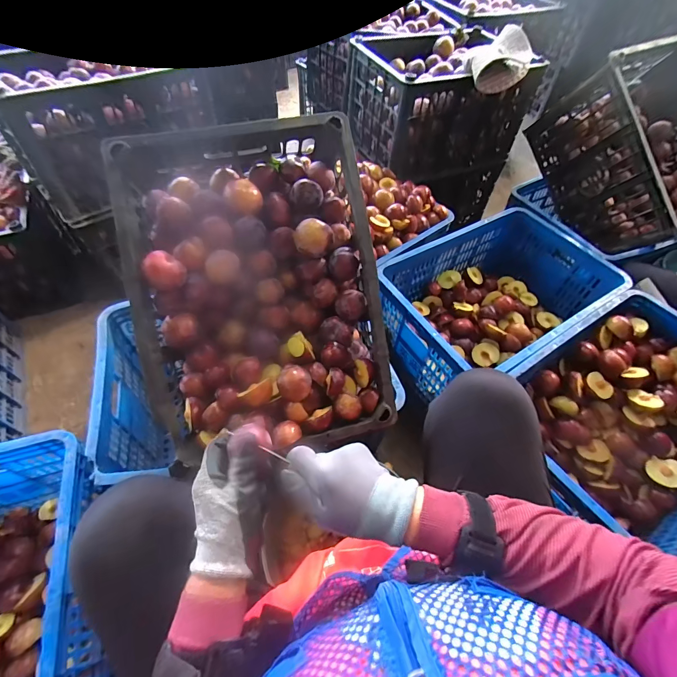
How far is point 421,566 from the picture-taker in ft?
1.187

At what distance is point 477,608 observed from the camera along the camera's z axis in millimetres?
245

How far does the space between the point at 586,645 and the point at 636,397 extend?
2.328 feet

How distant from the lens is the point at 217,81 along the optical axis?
1.208 meters

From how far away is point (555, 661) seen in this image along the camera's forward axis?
0.674 ft

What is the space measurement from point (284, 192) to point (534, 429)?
527mm

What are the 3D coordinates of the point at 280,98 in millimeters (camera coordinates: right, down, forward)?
(-338, -1389, 2046)

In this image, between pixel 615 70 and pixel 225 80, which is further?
pixel 225 80

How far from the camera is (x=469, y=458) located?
0.496m

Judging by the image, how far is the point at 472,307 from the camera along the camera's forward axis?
95.4 cm

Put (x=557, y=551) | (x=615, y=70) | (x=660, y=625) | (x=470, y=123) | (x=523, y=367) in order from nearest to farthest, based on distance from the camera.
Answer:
(x=660, y=625) < (x=557, y=551) < (x=523, y=367) < (x=615, y=70) < (x=470, y=123)

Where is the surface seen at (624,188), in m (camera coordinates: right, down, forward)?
(0.756, -0.398, 0.936)

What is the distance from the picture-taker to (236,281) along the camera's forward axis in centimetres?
57.4

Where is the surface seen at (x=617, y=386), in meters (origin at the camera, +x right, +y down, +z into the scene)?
(0.608, 0.104, 0.771)

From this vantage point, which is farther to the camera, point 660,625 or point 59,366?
point 59,366

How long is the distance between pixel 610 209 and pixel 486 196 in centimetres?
43.5

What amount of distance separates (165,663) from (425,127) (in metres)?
1.152

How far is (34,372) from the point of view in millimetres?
988

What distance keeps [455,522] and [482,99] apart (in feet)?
3.552

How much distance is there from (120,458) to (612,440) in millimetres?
985

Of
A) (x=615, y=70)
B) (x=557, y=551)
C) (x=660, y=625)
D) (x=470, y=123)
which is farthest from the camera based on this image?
(x=470, y=123)

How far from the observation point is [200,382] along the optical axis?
0.592 m

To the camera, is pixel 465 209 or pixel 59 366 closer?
pixel 59 366
